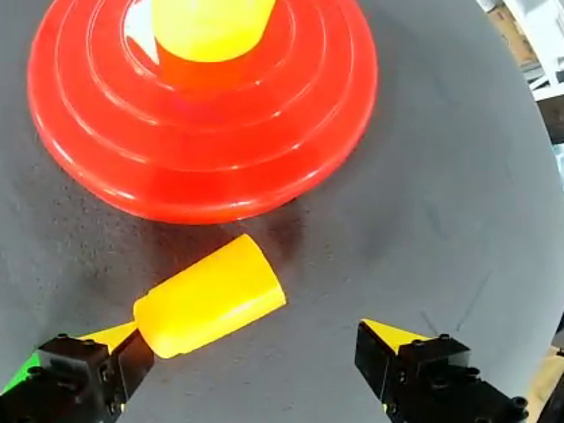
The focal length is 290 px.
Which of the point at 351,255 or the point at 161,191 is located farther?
the point at 351,255

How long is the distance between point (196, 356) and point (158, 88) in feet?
0.385

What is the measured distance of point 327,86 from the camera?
114 mm

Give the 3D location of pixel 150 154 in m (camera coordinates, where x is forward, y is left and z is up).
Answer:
(0.092, 0.046, 0.021)

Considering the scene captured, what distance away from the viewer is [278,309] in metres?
0.129

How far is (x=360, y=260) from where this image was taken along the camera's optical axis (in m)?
0.143

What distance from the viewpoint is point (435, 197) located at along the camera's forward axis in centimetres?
16.1

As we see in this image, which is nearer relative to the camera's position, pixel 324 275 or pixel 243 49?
pixel 243 49

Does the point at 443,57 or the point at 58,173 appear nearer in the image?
the point at 58,173

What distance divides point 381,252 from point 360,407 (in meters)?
0.101

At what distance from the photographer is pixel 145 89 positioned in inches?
3.55

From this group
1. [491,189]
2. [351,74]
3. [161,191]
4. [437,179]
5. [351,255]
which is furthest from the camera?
[491,189]

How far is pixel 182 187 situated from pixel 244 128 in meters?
0.031

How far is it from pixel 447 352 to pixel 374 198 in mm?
94

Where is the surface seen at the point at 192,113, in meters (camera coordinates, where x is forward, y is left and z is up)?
(0.096, 0.032, 0.036)

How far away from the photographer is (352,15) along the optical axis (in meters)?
0.119

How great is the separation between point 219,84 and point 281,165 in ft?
0.130

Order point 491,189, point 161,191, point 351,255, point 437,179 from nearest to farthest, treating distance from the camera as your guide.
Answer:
point 161,191
point 351,255
point 437,179
point 491,189

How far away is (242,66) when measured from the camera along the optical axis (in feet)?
0.336

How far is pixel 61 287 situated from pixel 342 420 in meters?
0.175

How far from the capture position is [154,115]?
92 mm

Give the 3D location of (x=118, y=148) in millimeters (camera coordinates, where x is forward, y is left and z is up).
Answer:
(88, 58, 23)

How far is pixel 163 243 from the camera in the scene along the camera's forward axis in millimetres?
114
